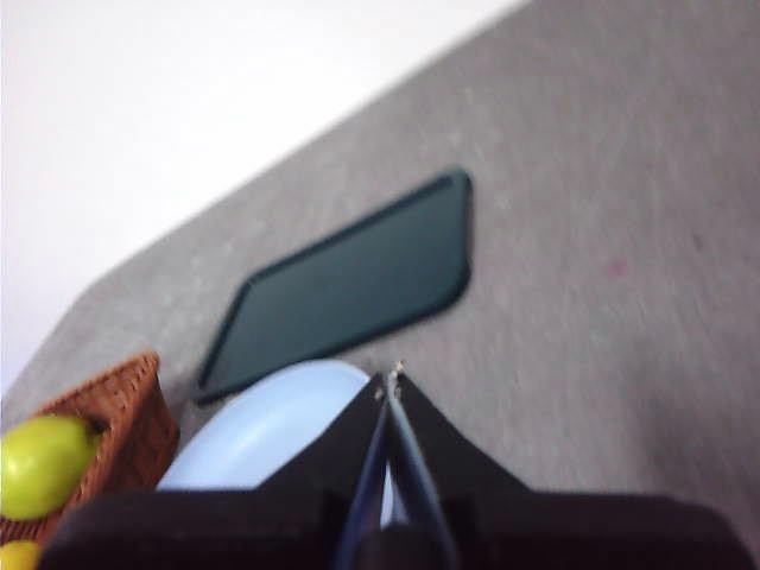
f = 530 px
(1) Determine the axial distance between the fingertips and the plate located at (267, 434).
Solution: 19.3 cm
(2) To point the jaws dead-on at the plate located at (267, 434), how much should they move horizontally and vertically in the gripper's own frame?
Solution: 8.2 cm to the left, 15.1 cm down
